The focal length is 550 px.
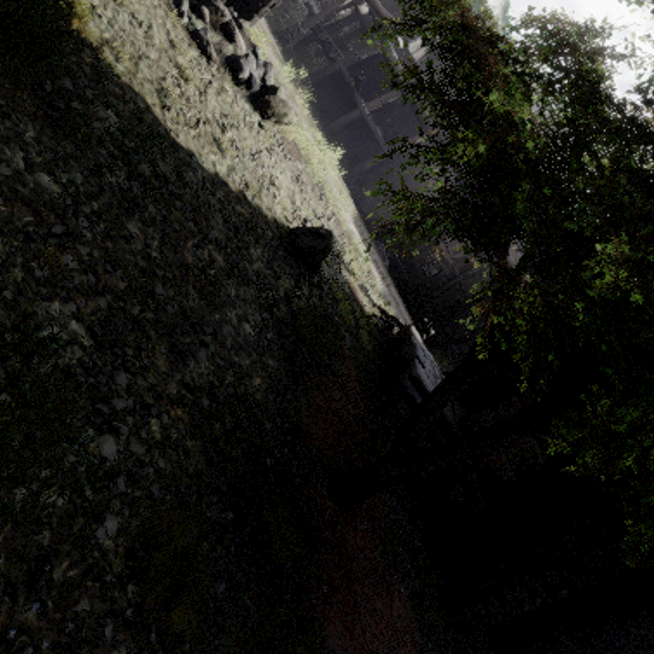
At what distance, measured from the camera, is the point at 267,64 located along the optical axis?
15.5 meters

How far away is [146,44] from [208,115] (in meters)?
1.88

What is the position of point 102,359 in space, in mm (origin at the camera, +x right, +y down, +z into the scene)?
(-2376, 302, 5958)

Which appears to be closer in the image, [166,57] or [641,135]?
[641,135]

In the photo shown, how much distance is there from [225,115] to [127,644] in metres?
10.5

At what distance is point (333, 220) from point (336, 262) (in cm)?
271

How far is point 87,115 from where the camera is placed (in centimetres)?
735

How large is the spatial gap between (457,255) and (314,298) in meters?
17.2

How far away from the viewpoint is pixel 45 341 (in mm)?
5362

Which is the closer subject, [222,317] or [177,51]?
[222,317]

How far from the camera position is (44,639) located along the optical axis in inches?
170

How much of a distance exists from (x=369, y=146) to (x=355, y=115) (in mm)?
2708

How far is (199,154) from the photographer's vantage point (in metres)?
10.2

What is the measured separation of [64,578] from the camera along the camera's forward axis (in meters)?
4.65

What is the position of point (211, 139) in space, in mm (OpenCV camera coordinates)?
(-2370, -3903, 11000)

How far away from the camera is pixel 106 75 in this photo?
824 cm

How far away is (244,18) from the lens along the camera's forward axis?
15.2 metres

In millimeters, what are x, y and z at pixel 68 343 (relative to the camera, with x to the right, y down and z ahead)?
(-2589, 131, 5605)

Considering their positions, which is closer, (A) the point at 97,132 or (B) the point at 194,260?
(A) the point at 97,132

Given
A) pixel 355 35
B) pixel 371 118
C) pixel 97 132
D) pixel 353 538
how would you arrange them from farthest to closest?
pixel 355 35
pixel 371 118
pixel 353 538
pixel 97 132

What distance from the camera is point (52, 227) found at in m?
5.98

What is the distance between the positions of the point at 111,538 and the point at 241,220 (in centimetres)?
683

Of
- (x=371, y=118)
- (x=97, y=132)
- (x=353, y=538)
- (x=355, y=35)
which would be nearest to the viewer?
(x=97, y=132)
